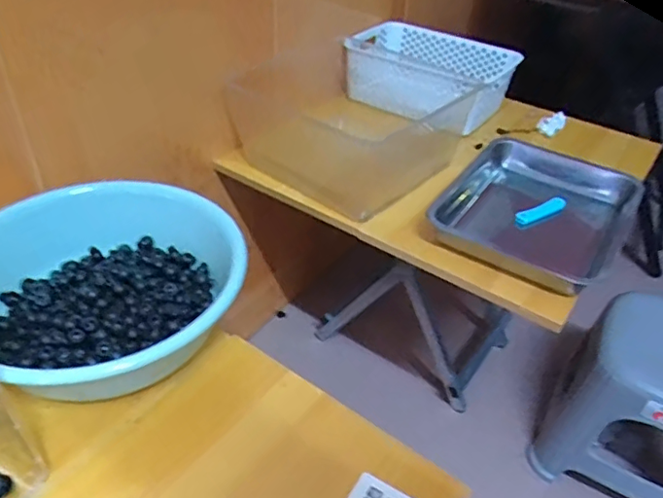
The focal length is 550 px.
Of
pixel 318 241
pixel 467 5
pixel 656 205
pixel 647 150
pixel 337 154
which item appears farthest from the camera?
pixel 467 5

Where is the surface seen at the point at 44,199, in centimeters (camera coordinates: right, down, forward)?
(-31.7, -5.4, 61.2)

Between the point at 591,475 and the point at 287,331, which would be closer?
the point at 591,475

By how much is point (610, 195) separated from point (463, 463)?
615 millimetres

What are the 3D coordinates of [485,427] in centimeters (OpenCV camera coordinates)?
(31.9, 37.0, 115.0)

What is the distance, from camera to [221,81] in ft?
2.808

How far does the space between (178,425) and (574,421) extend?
0.698m

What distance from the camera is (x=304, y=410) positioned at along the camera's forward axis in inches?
21.62

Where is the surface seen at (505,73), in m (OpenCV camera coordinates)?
(0.324, -0.327, 1.035)

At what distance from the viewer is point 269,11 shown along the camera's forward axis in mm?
875

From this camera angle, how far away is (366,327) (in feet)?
3.847

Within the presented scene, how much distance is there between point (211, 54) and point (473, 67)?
1.706 feet

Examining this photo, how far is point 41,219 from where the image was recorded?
624mm

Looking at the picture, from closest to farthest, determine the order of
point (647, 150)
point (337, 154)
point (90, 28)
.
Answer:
point (90, 28), point (337, 154), point (647, 150)

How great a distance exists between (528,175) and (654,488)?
1.788 ft

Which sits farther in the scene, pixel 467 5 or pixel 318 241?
pixel 467 5

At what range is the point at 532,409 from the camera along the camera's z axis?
1.126 meters

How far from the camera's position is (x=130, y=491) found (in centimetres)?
48.8

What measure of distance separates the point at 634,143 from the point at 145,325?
0.899m

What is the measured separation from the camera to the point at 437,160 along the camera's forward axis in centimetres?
88.1

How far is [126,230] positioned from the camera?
69.6cm

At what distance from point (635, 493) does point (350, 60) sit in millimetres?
912

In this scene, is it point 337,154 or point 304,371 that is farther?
point 304,371
